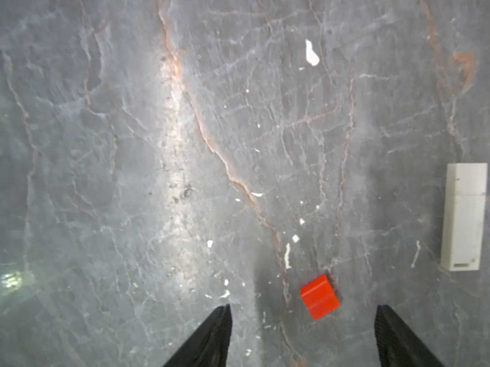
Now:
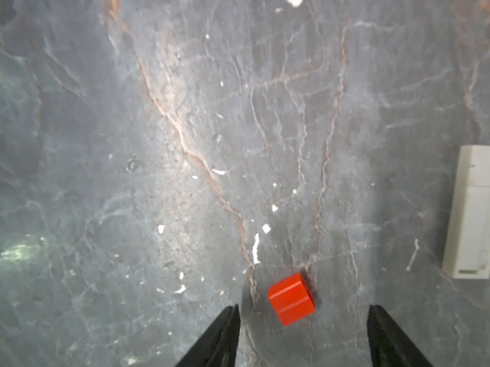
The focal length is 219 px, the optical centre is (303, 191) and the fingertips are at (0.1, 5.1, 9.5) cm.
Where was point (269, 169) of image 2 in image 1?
[297, 190]
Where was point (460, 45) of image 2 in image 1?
[441, 87]
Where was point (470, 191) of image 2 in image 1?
[457, 199]
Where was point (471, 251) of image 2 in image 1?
[463, 248]
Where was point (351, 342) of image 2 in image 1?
[369, 333]
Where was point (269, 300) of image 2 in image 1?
[300, 299]
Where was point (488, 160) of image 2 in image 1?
[469, 174]
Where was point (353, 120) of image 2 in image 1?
[362, 148]
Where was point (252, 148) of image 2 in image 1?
[283, 174]
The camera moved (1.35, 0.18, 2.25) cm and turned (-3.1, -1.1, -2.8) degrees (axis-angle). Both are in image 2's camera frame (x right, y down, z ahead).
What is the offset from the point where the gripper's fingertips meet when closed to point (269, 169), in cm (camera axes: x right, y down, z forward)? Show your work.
In image 1: (297, 190)
Lens distortion: small
Without the rotation = (297, 190) rotated by (3.1, 1.1, 2.8) degrees = (302, 178)
Disparity in x = 302 - 269 = 33 px
Pixels from centre = 302 - 303 = -1 px
Depth = (focal length × move right - pixels from centre × move ahead) / disparity = (219 × 1.35 - (-1) × 2.25) / 33 = (295.65 - (-2.25)) / 33 = 297.9 / 33 = 9.0 cm
Right of the camera = (x - centre x) × depth / focal length = (269 - 303) × 9.0 / 219 = -1.4 cm
Down from the camera = (y - centre y) × depth / focal length = (169 - 191) × 9.0 / 219 = -0.9 cm
Offset = (right, down, depth) - fingertips = (-1.4, -0.9, 9.0) - (0.1, 5.1, 9.5) = (-1.5, -6.0, -0.5) cm
Between the fingers? no
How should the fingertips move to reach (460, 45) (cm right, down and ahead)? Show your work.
In image 1: (441, 87)
Lens distortion: small
Without the rotation = (441, 87) rotated by (3.1, 1.1, 2.8) degrees = (456, 78)
Disparity in y = 78 - 45 = 33 px
Pixels from centre = 78 - 191 = -113 px
Depth = (focal length × move down - pixels from centre × move ahead) / disparity = (219 × 0.18 - (-113) × 2.25) / 33 = (39.42 - (-254.25)) / 33 = 293.67 / 33 = 8.9 cm
Right of the camera ≈ 6.4 cm
Down from the camera ≈ -5.6 cm
Offset = (right, down, depth) - fingertips = (6.4, -5.6, 8.9) - (0.1, 5.1, 9.5) = (6.3, -10.7, -0.6) cm
Between the fingers? no
